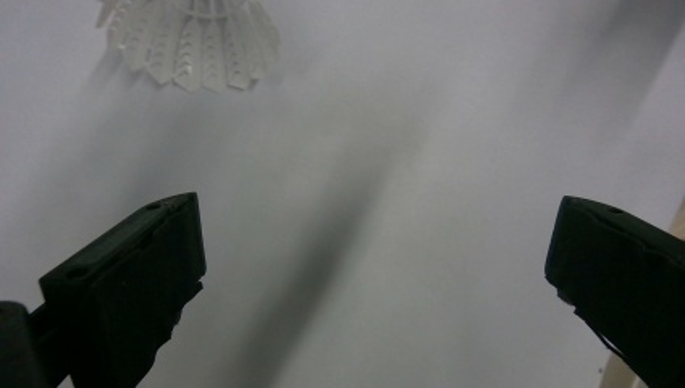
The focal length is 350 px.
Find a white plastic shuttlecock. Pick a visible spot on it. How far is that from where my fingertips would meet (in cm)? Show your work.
Where the fingertips would meet: pixel (372, 217), depth: about 11.4 cm
White plastic shuttlecock: pixel (201, 44), depth: about 16.1 cm
Forward = object depth - fingertip depth = 16.1 - 11.4 = 4.7 cm
Right of the fingertips: about -7.5 cm
Down from the fingertips: about -7.7 cm
Distance = sqrt(forward^2 + right^2 + down^2) = sqrt(4.7^2 + (-7.5)^2 + (-7.7)^2) = 11.7 cm
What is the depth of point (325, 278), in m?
0.17
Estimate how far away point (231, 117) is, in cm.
16.3
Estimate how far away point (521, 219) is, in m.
0.18
